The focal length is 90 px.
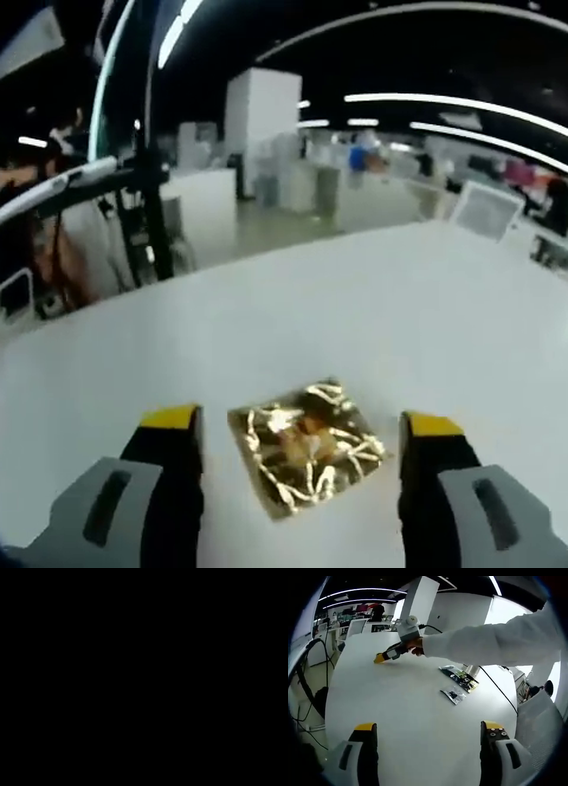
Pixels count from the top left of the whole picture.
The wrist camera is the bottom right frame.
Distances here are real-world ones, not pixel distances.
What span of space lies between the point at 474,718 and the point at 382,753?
0.22 metres

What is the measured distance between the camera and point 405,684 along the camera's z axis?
0.24 m

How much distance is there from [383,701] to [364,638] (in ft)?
1.96

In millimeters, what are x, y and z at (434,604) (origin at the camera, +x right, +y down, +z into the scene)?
(190, -3149, 2863)

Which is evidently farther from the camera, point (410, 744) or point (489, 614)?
point (489, 614)

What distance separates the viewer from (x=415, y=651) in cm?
32.1

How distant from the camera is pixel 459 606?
2.23m

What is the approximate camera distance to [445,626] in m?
2.85

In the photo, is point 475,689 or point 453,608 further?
point 453,608

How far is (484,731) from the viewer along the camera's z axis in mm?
79

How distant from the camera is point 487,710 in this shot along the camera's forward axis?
24.0 cm

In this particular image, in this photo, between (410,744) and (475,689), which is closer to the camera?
(410,744)

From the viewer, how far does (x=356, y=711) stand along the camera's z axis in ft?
0.44

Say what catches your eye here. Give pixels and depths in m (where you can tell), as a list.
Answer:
- chair (314, 703)
- black cable (498, 687)
- white sleeve (493, 637): 0.159 m

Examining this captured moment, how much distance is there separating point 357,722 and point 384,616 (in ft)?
18.24

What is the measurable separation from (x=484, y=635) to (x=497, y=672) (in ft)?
2.37

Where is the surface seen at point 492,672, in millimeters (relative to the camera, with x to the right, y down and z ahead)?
(489, -69, 599)

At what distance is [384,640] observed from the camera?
0.51m
